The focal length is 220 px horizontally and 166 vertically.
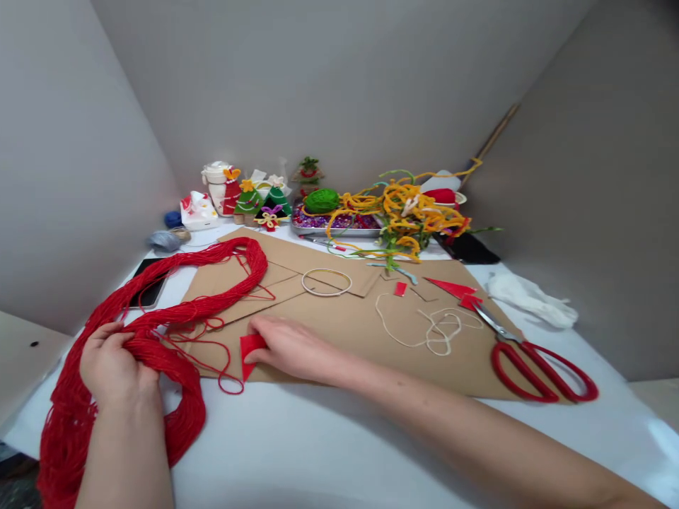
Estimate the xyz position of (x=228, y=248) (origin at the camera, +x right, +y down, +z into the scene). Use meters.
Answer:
(-0.245, -0.019, 0.451)

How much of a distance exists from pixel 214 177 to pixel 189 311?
0.438 m

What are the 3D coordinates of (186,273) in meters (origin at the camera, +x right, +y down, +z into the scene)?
(-0.313, 0.053, 0.391)

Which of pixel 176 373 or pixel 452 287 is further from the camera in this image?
pixel 452 287

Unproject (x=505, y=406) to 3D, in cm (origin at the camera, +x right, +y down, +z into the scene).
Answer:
(18.8, 24.3, 33.8)

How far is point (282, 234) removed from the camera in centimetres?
55.7

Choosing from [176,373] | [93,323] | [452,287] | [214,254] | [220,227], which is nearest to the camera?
[176,373]

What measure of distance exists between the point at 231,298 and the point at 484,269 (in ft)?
1.634

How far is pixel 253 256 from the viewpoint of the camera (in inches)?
17.12

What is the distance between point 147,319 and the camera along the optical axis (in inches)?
9.64

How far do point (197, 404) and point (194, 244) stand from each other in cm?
41.3

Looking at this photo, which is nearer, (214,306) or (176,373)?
(176,373)

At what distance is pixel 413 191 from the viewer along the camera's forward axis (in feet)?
1.710

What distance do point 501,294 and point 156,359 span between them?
56.3 cm

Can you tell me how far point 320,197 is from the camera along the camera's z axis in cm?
57.8

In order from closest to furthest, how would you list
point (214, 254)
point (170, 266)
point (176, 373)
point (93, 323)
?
point (176, 373) < point (93, 323) < point (170, 266) < point (214, 254)

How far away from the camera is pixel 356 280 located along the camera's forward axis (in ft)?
1.460

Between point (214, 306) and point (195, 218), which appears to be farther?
point (195, 218)

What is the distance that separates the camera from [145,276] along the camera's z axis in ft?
1.104

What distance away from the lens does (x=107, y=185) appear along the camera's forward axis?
326mm

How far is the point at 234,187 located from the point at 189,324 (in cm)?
43.3

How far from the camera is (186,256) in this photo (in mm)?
397

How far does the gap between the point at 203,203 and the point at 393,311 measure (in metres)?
0.539
